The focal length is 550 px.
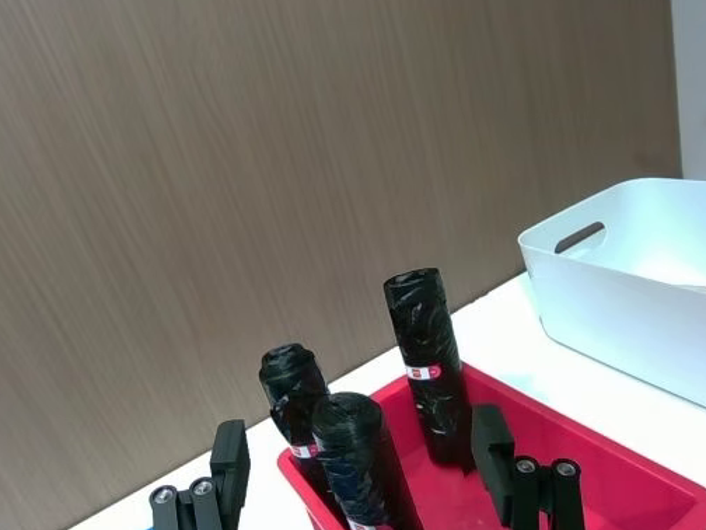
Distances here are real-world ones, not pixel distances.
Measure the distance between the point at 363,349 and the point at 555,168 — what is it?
35.2cm

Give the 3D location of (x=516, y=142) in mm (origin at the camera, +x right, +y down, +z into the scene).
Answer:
(204, -154, 692)

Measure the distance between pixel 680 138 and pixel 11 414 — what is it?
94.3cm

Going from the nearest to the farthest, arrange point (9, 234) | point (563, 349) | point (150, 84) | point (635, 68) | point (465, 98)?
1. point (9, 234)
2. point (150, 84)
3. point (563, 349)
4. point (465, 98)
5. point (635, 68)

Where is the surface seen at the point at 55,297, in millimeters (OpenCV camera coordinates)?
(-264, 29, 480)

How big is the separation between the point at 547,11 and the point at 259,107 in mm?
394

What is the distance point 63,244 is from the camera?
47.6 cm

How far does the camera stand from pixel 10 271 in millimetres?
460

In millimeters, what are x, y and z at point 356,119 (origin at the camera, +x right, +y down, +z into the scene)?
(4, -155, 586)

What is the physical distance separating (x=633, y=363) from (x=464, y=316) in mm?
226

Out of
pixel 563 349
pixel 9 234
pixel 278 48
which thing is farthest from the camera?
pixel 563 349

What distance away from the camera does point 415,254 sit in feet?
2.144

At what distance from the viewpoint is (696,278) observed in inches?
23.64

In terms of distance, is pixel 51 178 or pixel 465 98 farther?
pixel 465 98

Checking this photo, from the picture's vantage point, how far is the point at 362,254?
619mm

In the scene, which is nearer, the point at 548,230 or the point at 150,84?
the point at 150,84

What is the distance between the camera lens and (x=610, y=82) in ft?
2.465

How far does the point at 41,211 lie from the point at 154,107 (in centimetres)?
13.4

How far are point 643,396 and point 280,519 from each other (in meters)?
0.328

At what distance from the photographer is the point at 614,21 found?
735 millimetres

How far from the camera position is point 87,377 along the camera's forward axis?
0.503 metres

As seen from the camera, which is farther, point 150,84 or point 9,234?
point 150,84

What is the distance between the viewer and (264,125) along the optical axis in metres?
0.541
